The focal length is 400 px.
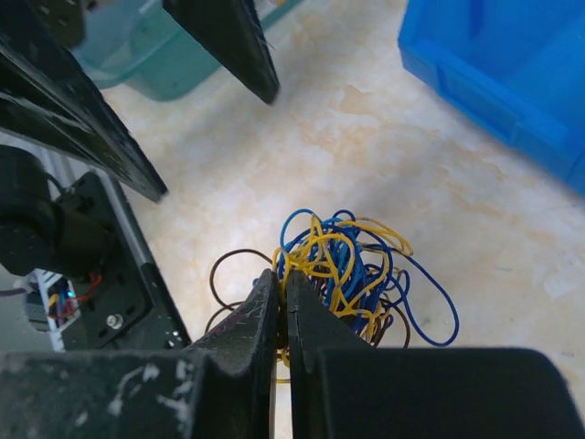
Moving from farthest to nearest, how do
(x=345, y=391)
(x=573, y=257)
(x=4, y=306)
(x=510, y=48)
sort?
(x=4, y=306) > (x=510, y=48) > (x=573, y=257) > (x=345, y=391)

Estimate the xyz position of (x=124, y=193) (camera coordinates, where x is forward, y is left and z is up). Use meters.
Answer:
(0.437, 0.185, 0.029)

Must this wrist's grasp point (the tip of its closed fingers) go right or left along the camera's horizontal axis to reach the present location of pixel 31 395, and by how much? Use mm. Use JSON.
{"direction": "left", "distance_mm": 19}

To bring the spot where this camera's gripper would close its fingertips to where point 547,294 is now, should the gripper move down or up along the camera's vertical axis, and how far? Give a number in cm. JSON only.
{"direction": "down", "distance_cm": 2.7}

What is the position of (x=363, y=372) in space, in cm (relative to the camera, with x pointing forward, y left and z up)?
(3.3, -0.6, -1.3)

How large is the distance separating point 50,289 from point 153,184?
34.6cm

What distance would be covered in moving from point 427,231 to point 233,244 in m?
0.167

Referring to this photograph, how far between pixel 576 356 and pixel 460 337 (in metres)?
0.066

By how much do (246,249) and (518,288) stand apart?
213mm

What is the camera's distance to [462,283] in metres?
0.273

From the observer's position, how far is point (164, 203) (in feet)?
1.338

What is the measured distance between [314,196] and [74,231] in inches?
8.67

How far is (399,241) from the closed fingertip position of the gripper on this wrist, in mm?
165

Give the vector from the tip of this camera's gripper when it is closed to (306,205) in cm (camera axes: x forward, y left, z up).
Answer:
(19.4, -1.4, 3.4)

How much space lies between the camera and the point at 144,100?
0.477 metres

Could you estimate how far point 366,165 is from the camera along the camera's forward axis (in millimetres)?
333

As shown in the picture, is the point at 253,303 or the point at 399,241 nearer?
the point at 253,303

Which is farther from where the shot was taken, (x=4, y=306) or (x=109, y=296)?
(x=4, y=306)

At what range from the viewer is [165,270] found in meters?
0.378

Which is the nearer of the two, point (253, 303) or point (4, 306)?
point (253, 303)

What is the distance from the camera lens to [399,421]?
3.0 centimetres

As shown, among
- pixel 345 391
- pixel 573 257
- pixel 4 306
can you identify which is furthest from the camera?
pixel 4 306

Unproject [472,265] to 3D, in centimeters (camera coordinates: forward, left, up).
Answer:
(27.4, -12.6, -3.2)

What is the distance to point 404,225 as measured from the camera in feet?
0.992

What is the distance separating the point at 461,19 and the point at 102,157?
283 millimetres

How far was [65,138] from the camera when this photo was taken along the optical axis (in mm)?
159

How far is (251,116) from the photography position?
402mm
